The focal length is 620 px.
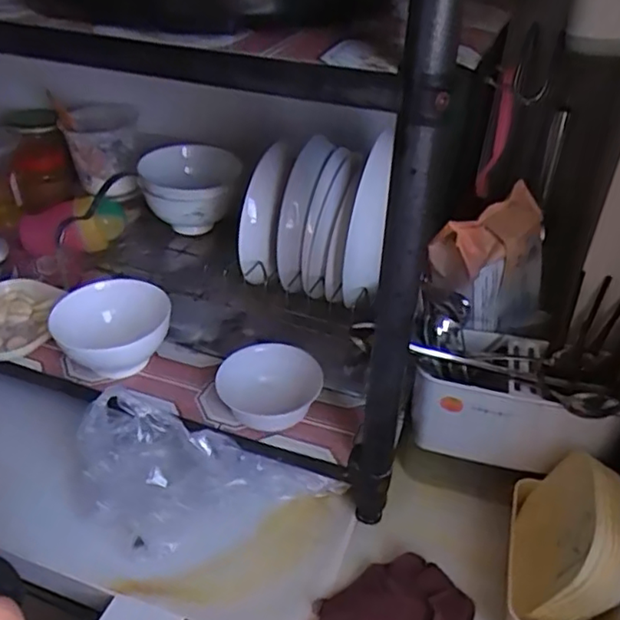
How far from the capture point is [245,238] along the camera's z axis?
2.357ft

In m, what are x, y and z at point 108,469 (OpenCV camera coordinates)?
(-0.198, 0.157, 0.606)

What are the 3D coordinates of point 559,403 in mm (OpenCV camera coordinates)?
(226, 85, 556)

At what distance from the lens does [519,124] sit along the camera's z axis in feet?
2.064

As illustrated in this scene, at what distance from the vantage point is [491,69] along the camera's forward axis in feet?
1.928

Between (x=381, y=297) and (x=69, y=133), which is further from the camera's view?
(x=69, y=133)

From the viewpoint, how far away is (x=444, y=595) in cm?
55.0

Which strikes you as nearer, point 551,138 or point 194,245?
point 551,138

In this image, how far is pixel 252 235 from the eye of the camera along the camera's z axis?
2.344ft

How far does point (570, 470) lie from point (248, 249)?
1.339ft

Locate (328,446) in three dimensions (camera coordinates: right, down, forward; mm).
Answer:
(18, 137, 615)

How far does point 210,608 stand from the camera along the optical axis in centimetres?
55.7

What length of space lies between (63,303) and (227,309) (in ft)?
0.640

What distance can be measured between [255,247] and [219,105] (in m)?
0.216

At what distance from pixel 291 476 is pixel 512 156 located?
0.417 meters

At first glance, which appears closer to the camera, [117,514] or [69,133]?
[117,514]

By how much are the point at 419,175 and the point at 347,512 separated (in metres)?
0.391

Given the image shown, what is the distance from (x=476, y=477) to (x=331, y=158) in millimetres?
381

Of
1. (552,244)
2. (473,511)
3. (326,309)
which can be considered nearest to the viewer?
(473,511)

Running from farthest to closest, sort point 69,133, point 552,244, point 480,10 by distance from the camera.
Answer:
point 552,244
point 69,133
point 480,10

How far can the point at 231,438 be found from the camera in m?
0.634

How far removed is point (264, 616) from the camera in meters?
0.554

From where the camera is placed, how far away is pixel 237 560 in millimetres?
594
